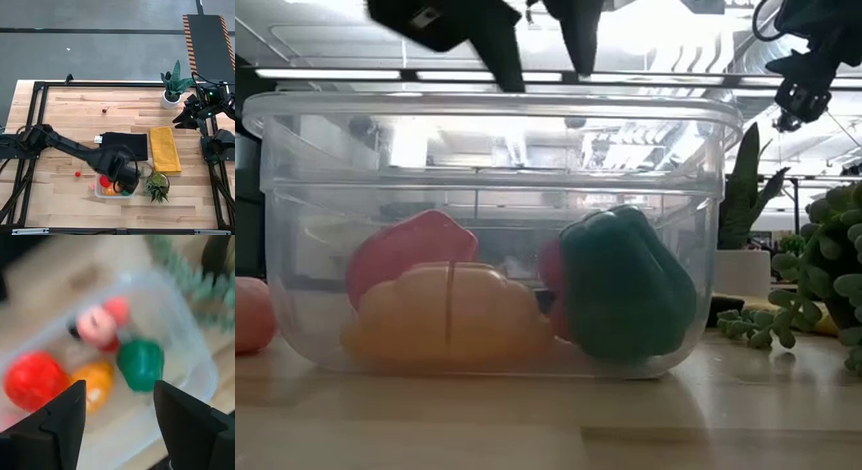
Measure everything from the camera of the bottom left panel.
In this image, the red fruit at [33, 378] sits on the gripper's left.
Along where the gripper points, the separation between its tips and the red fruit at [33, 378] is 0.058 m.
